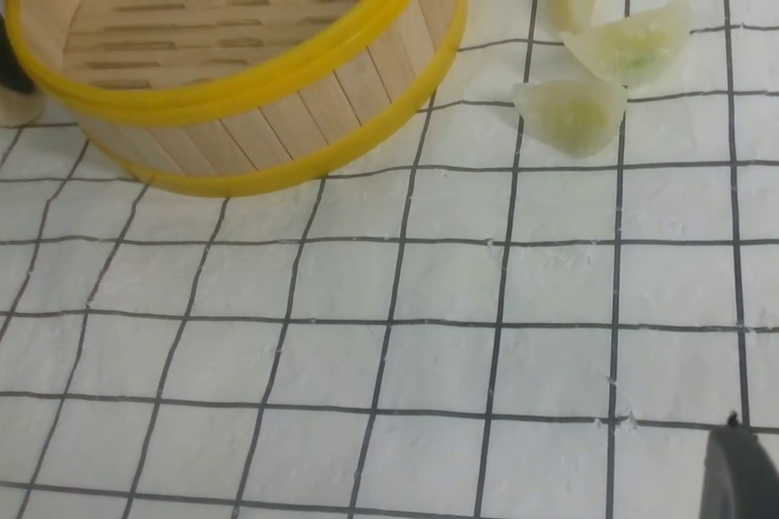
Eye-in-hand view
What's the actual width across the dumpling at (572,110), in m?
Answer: About 0.033m.
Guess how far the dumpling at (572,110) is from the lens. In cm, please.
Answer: It's 33.2cm away.
